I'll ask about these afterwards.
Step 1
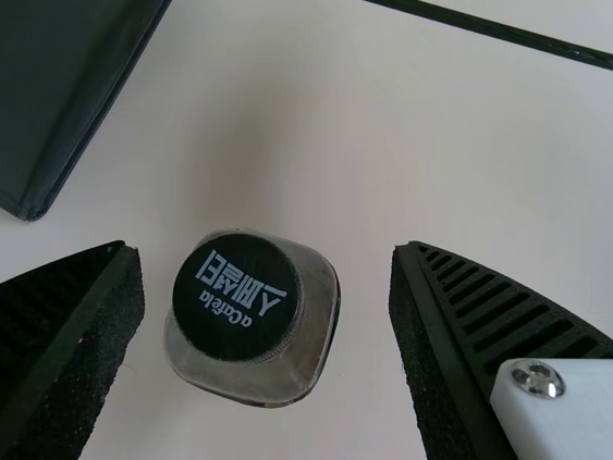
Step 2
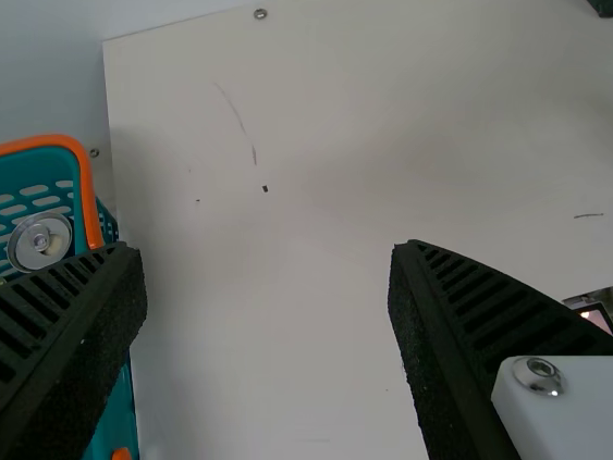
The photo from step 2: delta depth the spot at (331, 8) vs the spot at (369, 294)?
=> 111 mm
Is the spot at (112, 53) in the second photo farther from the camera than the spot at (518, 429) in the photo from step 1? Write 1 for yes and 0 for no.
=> 1
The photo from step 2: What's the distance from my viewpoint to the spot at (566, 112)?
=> 369 mm
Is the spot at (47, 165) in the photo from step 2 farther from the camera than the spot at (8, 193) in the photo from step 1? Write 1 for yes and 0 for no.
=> 1
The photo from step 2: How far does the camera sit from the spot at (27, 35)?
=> 404 mm
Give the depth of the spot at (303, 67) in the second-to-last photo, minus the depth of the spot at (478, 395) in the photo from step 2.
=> 257 mm
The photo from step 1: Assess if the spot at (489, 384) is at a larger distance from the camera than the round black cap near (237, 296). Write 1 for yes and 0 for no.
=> 0
